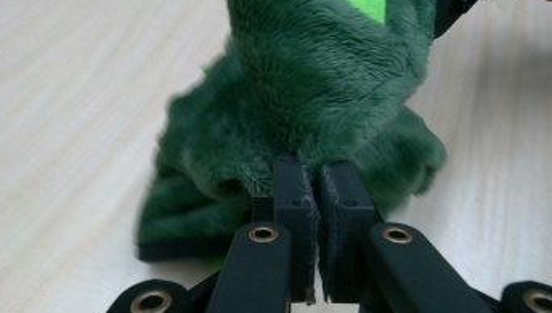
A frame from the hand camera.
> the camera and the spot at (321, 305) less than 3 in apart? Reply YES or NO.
NO
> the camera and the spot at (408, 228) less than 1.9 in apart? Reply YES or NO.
NO
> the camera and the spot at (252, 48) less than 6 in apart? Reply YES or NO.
YES
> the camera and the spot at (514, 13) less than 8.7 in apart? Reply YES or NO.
NO
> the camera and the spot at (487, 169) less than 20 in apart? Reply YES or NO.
YES
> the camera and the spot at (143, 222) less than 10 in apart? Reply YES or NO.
YES
